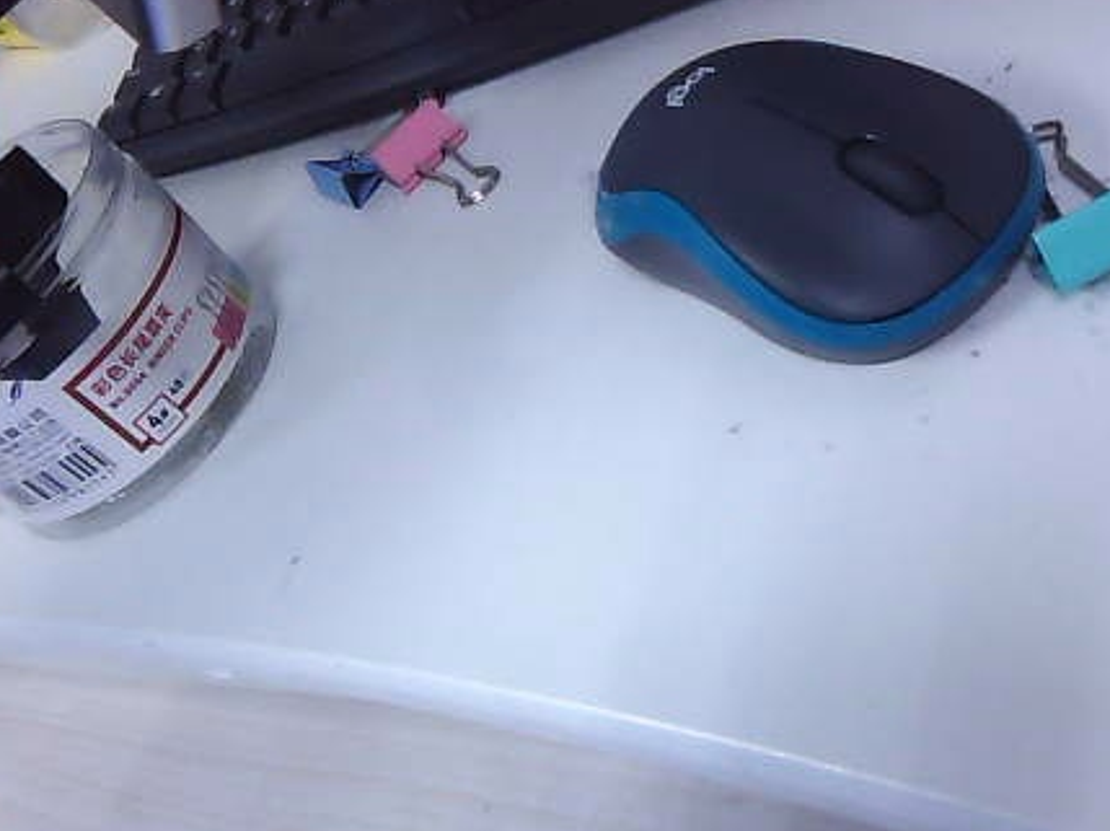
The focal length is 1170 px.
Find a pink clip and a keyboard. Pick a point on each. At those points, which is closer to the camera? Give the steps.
Pink clip: at (428, 135), depth ≈ 35.5 cm
Keyboard: at (363, 6), depth ≈ 39.0 cm
Compare the depths: 35.5 < 39.0
Closer to the camera: pink clip
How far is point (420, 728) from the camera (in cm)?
30.8
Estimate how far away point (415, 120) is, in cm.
35.7
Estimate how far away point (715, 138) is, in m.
0.228
